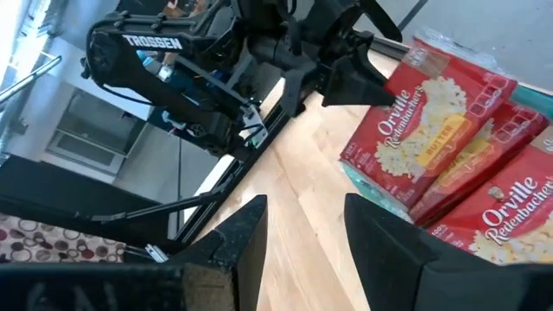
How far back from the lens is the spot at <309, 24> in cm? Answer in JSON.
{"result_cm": 31.9}

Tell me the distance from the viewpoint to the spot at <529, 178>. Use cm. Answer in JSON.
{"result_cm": 23.7}

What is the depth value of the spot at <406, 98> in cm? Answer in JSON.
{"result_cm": 31.1}

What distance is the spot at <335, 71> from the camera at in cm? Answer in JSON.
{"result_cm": 30.2}

